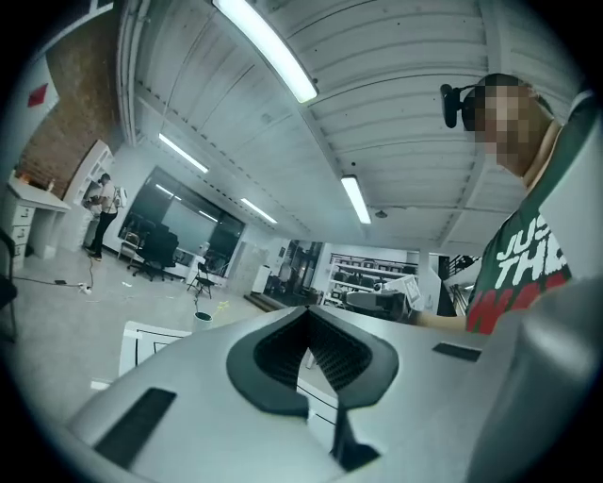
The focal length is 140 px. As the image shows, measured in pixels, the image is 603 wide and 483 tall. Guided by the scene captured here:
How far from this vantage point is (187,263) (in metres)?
3.73

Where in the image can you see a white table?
(142, 344)

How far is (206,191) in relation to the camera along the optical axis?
396.6cm

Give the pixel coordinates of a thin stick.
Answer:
[196, 305]

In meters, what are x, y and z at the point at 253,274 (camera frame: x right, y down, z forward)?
(-1.826, 1.304, 5.049)

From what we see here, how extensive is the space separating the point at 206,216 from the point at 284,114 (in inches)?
164.42

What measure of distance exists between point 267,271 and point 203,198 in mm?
3493

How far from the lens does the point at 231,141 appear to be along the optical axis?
2.04 m

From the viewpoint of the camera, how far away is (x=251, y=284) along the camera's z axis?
4962mm

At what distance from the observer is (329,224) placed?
4019 millimetres

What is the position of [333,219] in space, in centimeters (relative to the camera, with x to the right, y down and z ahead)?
(78.3, -54.0, 365.0)

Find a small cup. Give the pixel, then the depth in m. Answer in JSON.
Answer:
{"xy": [203, 322], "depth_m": 0.453}

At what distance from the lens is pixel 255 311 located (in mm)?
3637

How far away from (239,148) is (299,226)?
293.9 cm

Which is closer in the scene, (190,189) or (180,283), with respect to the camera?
(180,283)

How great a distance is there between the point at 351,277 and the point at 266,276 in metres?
3.40

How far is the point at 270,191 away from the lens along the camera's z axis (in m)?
3.30

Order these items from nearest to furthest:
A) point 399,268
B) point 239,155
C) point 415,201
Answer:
point 415,201
point 239,155
point 399,268

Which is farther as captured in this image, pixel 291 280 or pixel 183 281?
pixel 291 280

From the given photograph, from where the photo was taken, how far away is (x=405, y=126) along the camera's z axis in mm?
1095

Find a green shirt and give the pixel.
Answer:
(528, 284)
